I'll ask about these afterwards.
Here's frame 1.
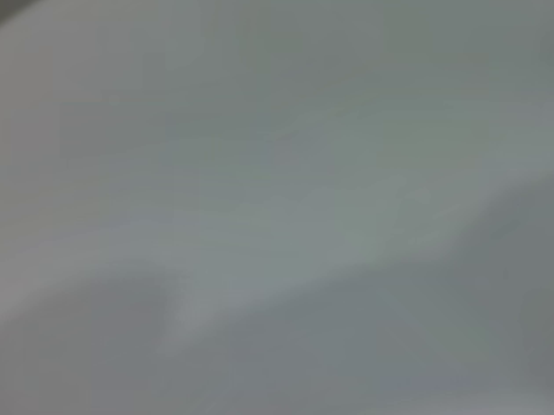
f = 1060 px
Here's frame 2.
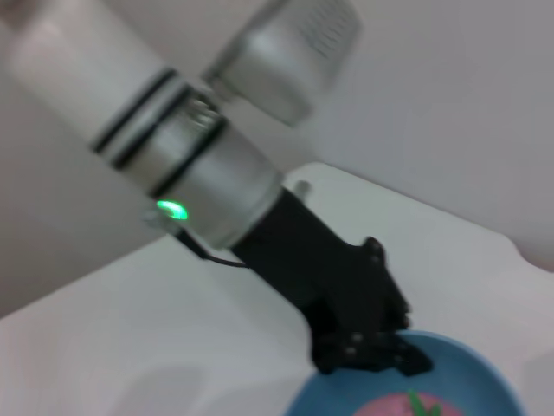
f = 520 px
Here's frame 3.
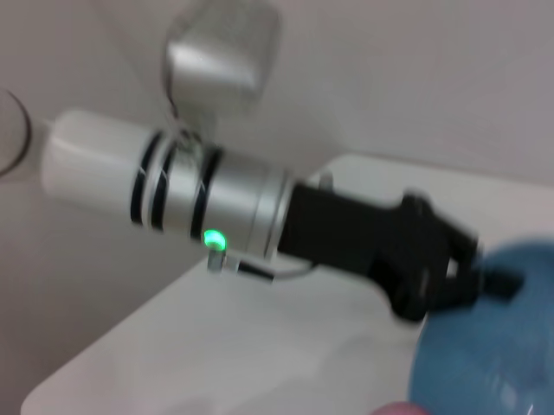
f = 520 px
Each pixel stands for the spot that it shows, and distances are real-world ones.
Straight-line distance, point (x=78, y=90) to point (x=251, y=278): 80 cm.
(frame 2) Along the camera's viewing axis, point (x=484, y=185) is 56 cm out.
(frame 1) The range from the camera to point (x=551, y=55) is 39 cm.
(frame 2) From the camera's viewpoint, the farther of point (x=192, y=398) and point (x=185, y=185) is point (x=192, y=398).
